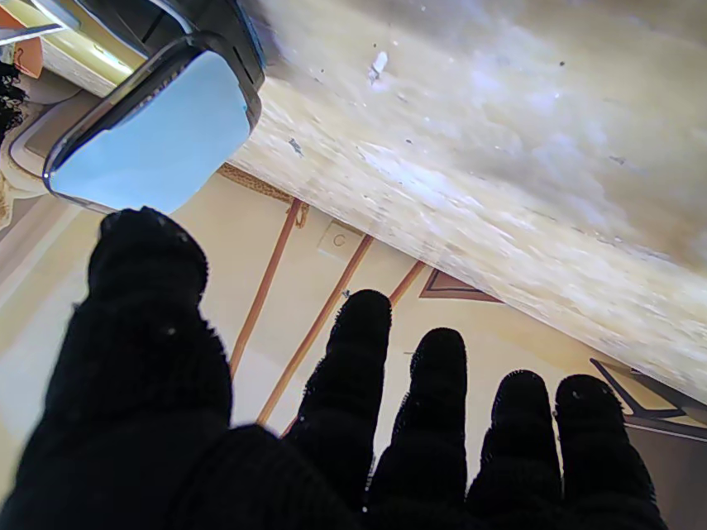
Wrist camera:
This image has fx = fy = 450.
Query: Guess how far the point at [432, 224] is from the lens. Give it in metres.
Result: about 0.301m
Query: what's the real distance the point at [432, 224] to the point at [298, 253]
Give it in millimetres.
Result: about 298mm
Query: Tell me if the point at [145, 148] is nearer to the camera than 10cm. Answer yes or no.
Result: no
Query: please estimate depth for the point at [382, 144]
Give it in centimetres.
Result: about 20.3cm
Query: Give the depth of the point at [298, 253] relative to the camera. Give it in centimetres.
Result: about 57.3cm
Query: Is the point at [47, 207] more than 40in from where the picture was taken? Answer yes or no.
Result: no
